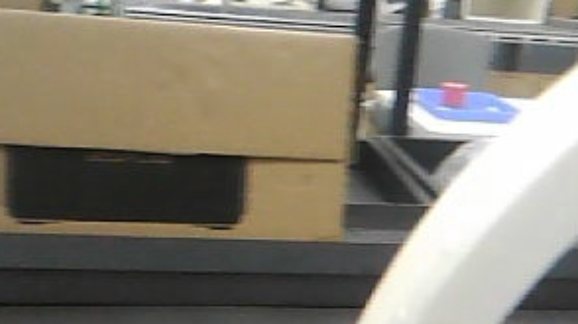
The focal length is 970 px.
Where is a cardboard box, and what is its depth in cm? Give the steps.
Location: (0, 95)
Opposite edges: (111, 232), (119, 18)
Span in pixels = √((119 − 111)² + (232 − 18)²) = 214 px
Real span ≈ 21.4 cm
Distance from the camera = focal length × real span / span in pixels = 970 × 21.4 / 214 = 97.0 cm
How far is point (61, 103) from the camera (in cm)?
95.1
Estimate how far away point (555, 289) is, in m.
1.090
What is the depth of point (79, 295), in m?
0.998
